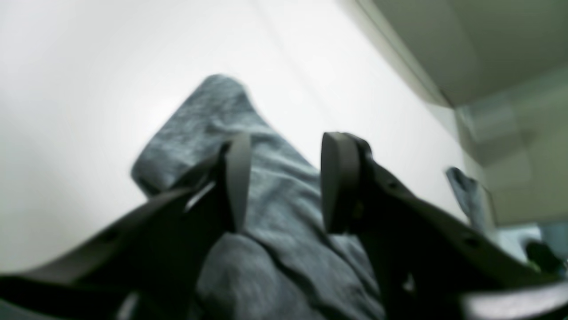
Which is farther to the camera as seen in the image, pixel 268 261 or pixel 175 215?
pixel 268 261

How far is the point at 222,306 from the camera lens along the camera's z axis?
0.520 feet

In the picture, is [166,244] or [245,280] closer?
[166,244]

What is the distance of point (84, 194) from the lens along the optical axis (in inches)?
5.40

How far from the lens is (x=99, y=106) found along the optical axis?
154mm

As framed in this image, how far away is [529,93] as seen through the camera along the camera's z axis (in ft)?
2.099

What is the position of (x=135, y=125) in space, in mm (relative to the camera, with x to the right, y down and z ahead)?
(-105, -25, 164)

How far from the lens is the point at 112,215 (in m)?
0.142

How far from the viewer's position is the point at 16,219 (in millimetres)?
118

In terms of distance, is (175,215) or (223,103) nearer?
(175,215)

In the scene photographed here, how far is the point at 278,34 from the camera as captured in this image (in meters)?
0.286

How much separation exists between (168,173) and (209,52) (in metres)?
0.119

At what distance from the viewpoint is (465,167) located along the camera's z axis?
0.585 meters

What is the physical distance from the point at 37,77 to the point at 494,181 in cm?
86.9

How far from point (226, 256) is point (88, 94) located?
0.458ft

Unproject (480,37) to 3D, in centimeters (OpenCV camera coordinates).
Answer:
(39.9, -26.1, 49.5)

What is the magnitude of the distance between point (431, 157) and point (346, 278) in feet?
1.115

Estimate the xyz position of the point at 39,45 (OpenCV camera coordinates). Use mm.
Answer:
(-151, -71, 143)

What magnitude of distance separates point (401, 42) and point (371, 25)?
113 millimetres

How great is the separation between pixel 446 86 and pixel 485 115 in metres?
0.216

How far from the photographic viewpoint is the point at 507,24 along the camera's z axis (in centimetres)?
46.4

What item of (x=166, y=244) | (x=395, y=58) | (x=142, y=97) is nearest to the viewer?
(x=166, y=244)

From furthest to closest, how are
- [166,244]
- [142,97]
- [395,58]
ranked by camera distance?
[395,58]
[142,97]
[166,244]
